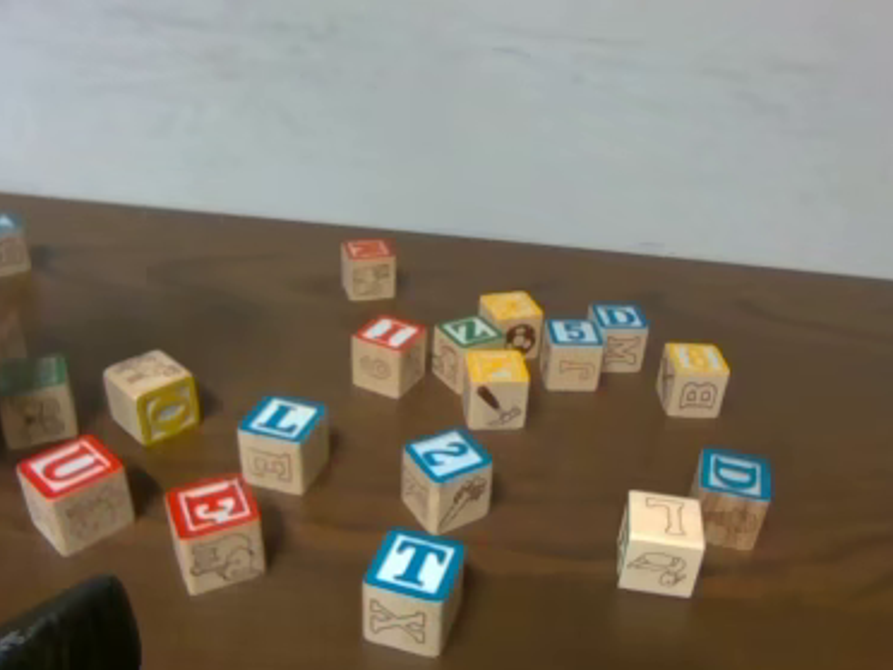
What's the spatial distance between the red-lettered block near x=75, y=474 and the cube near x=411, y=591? The distance separating the red-lettered block near x=75, y=474 and the cube near x=411, y=591 is roughly 146 mm.
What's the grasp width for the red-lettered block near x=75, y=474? Edge to edge, the red-lettered block near x=75, y=474 spans 38 mm.
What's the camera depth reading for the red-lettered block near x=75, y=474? The camera sees the red-lettered block near x=75, y=474 at a depth of 305 mm.
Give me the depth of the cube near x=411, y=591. The cube near x=411, y=591 appears at a camera distance of 272 mm.
